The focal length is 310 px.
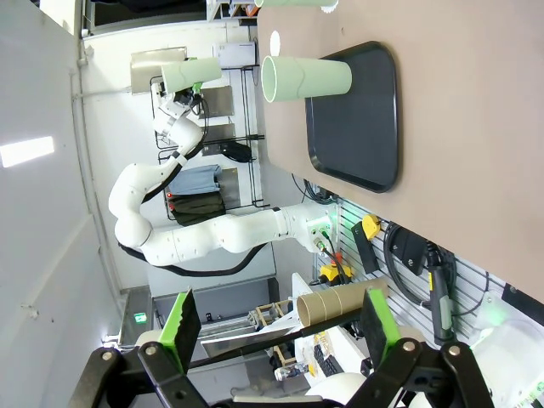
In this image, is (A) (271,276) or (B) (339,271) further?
(A) (271,276)

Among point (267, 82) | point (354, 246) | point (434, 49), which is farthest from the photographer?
point (354, 246)

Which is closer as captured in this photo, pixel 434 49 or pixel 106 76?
pixel 434 49

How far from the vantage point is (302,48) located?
0.71 metres

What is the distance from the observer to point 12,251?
1787mm

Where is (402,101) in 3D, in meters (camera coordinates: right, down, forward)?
(0.199, -0.174, 0.428)

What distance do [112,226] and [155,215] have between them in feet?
2.30

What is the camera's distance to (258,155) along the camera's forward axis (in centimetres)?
450.3

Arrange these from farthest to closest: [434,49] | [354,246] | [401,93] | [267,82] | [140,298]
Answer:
[140,298]
[354,246]
[267,82]
[401,93]
[434,49]

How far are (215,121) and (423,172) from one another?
4.12 metres

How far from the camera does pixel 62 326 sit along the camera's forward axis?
234.7 centimetres

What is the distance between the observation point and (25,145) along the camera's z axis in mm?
2127

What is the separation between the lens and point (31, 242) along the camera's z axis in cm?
214.2

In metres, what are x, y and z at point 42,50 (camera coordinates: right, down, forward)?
(-2.492, -1.762, 2.306)

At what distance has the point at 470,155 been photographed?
0.33m

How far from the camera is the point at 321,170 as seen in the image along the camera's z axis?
2.366ft

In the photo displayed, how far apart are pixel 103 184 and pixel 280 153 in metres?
3.89

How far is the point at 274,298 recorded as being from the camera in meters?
5.05

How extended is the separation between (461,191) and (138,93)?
14.376ft

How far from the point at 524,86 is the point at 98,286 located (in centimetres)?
448.8

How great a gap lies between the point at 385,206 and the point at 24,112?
308.9 cm

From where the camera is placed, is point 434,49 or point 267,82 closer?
point 434,49

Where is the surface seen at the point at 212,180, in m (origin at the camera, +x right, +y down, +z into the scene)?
(-0.846, -0.460, 4.228)
